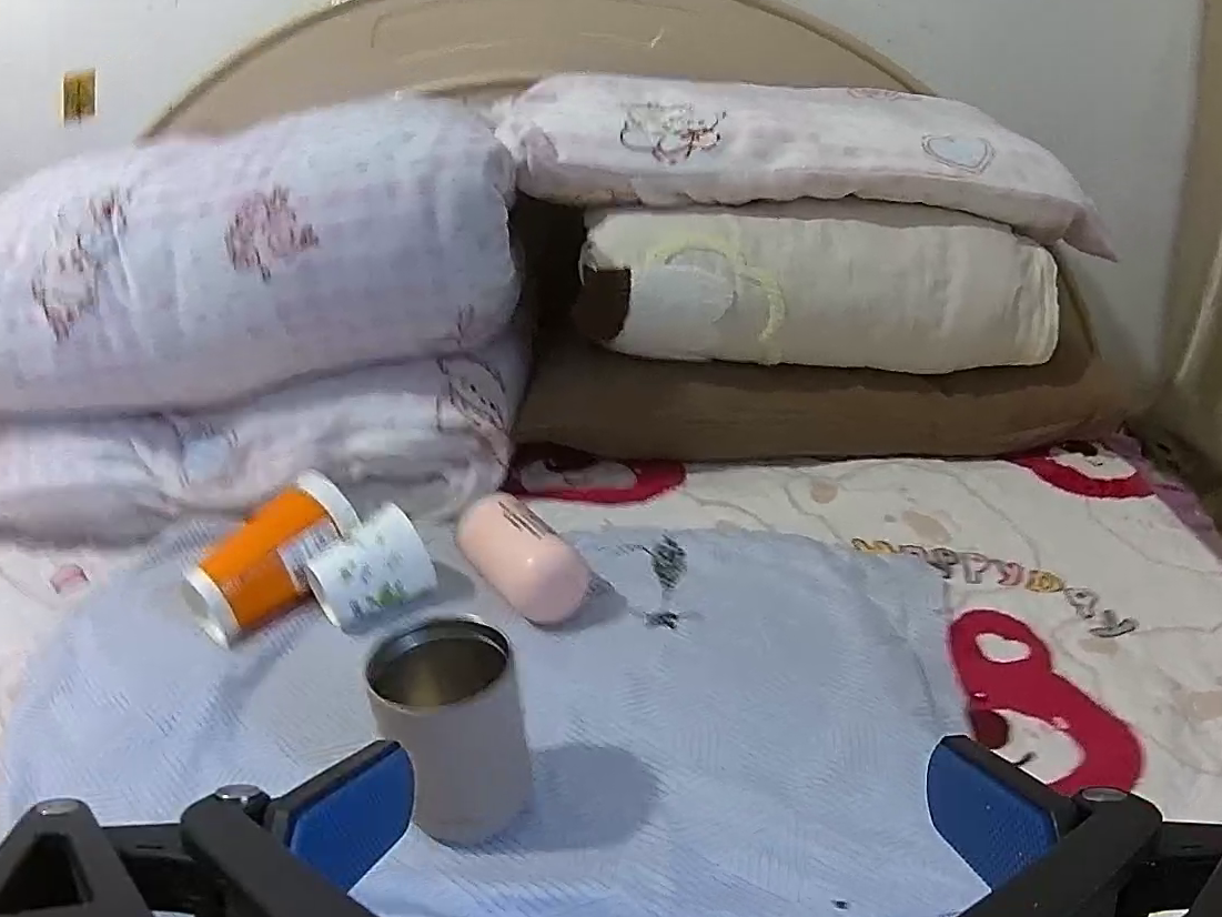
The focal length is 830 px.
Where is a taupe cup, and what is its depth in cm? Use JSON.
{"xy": [450, 724], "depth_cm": 35.3}
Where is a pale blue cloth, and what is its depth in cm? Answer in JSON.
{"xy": [727, 815], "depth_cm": 42.7}
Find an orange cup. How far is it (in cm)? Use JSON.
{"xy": [246, 578], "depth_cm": 52.8}
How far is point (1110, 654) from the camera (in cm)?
57.9
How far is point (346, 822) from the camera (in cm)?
10.4
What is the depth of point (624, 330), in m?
0.73
